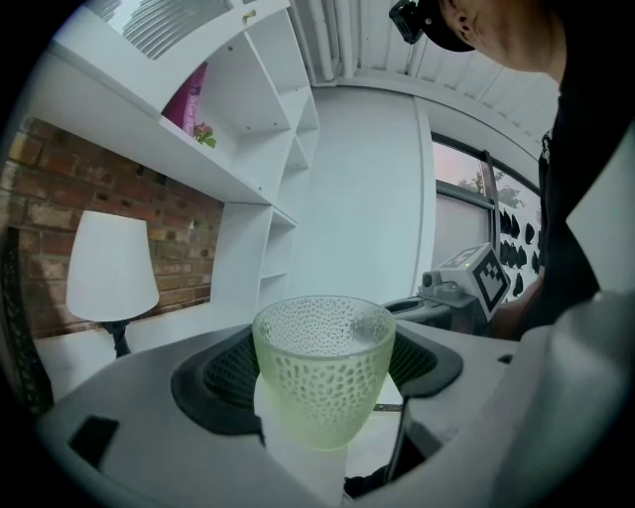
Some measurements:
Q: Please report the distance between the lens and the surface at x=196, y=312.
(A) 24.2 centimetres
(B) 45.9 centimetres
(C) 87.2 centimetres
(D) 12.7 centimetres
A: (B)
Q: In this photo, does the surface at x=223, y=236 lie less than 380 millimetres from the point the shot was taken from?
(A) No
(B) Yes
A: (A)
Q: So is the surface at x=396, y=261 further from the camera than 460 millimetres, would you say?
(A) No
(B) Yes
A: (B)
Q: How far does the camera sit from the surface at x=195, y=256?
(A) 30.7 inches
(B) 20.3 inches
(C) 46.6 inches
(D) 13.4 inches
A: (B)
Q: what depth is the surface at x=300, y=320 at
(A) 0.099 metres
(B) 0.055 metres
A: (A)
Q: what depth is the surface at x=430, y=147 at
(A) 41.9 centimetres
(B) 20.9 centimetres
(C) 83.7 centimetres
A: (C)
